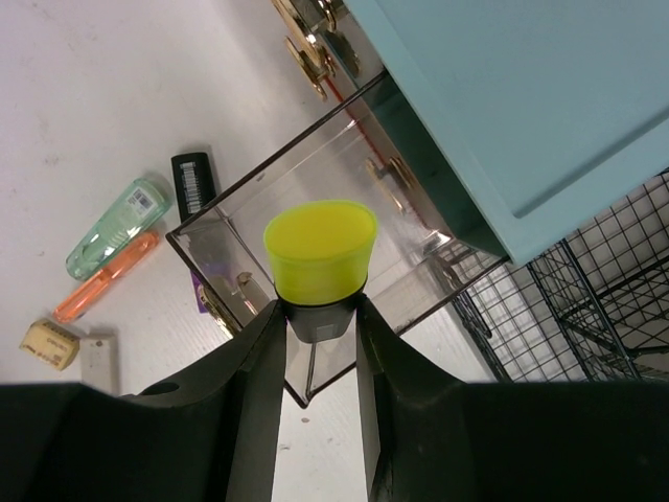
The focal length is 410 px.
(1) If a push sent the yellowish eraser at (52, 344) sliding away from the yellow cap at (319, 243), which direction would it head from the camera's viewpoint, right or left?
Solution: left
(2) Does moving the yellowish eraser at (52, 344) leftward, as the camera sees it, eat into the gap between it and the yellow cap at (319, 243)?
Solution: no
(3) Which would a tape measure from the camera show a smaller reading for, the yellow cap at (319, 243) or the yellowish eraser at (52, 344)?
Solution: the yellow cap
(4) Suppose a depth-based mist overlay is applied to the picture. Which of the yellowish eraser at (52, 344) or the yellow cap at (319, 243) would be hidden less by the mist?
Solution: the yellow cap
